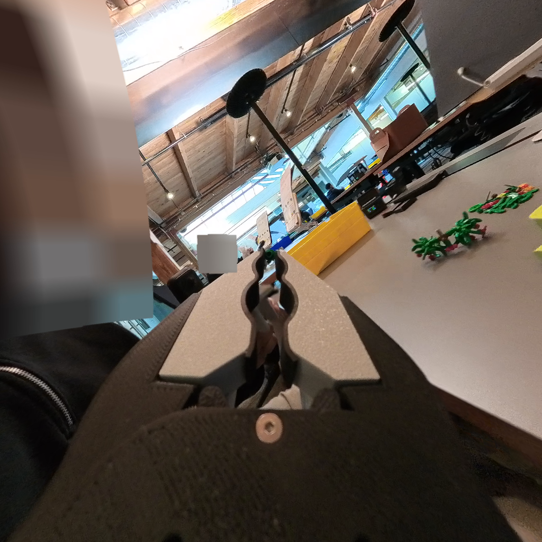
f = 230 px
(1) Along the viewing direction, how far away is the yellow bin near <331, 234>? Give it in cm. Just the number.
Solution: 69.2
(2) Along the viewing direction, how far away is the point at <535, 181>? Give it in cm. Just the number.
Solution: 31.2
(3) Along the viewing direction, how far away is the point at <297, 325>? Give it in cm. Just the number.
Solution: 8.0
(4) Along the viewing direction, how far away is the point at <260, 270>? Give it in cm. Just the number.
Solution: 12.7
